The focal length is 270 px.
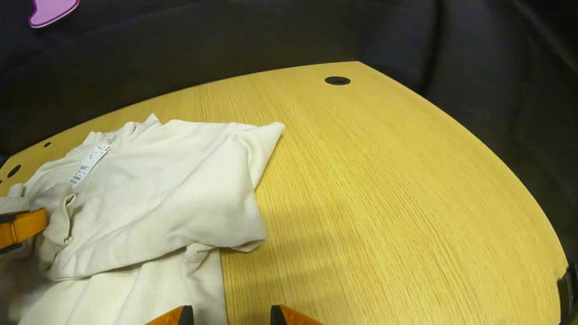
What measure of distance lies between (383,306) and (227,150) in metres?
0.219

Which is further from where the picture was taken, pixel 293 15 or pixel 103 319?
pixel 293 15

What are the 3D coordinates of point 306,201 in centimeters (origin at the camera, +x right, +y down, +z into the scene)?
(1.9, 4.6, 27.0)

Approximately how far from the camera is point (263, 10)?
483mm

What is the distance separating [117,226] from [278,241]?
0.599 ft

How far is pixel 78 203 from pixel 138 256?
19.7 cm

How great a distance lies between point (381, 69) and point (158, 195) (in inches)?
27.37

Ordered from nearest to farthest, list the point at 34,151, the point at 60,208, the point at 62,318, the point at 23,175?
the point at 62,318 → the point at 60,208 → the point at 23,175 → the point at 34,151

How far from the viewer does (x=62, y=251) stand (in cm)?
19.8

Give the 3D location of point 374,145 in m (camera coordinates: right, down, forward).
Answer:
(0.120, -0.030, 0.346)

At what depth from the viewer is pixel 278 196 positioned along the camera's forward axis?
10.99 inches

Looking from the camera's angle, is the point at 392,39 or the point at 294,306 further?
the point at 392,39

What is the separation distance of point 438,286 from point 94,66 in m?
0.713

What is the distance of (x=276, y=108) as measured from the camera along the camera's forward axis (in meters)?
0.454

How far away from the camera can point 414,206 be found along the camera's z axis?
0.842 feet

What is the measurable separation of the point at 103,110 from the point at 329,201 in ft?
1.980

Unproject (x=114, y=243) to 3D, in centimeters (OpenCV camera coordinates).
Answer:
(-15.4, 8.0, 18.2)

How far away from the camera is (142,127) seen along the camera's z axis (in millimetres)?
431

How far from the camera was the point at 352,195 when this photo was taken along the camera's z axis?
0.901 feet

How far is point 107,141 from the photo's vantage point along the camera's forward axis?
409mm

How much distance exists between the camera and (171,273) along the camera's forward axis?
19.2 centimetres

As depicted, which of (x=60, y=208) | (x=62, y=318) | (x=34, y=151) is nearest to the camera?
(x=62, y=318)

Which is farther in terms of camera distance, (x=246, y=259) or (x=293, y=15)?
(x=293, y=15)
